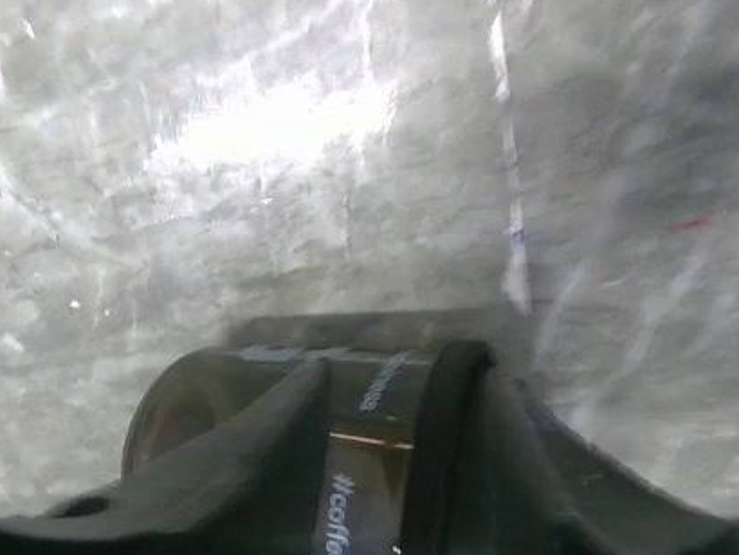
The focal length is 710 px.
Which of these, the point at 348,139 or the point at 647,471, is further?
the point at 647,471

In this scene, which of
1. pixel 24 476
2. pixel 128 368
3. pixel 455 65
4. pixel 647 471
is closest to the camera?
pixel 455 65

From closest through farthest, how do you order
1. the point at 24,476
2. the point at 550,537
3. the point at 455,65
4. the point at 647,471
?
1. the point at 550,537
2. the point at 455,65
3. the point at 647,471
4. the point at 24,476

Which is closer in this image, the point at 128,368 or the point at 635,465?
the point at 635,465

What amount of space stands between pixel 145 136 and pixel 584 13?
0.13 metres

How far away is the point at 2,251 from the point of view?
0.24 metres

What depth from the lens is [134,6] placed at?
0.630 feet

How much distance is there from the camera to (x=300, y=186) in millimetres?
208

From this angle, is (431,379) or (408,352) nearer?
(431,379)

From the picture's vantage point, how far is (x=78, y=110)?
211 millimetres

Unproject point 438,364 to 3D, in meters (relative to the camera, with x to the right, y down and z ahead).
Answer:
(0.019, 0.024, 0.192)

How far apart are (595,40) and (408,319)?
0.326 ft

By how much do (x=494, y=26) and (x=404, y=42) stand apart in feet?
0.08

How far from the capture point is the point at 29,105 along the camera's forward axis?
0.698 feet

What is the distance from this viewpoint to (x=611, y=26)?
6.66 inches

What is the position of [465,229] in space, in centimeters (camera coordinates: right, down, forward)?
(2.8, -1.4, 20.4)

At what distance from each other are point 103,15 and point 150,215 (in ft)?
0.19

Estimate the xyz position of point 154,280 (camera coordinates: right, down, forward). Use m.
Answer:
(-0.069, 0.001, 0.236)

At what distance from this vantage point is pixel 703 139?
17.7cm

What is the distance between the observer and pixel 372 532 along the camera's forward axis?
0.550 feet

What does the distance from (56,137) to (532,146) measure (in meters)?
0.14

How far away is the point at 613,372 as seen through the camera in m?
0.22

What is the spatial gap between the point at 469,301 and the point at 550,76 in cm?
7.2
